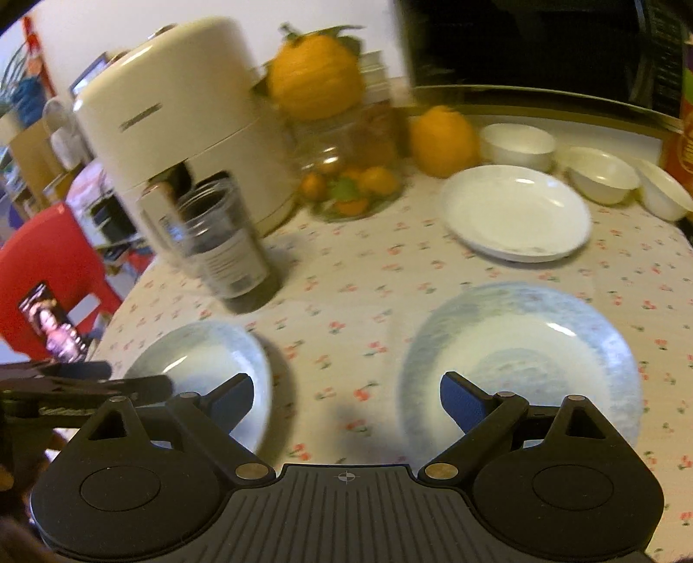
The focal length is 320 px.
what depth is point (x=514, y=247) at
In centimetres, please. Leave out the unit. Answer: 28.3
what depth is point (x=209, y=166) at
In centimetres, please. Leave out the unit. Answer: 29.8
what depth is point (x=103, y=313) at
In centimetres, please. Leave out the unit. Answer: 45.0
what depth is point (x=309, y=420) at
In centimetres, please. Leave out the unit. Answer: 21.9
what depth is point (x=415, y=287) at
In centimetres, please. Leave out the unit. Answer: 28.0
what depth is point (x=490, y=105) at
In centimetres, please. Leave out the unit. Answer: 37.7
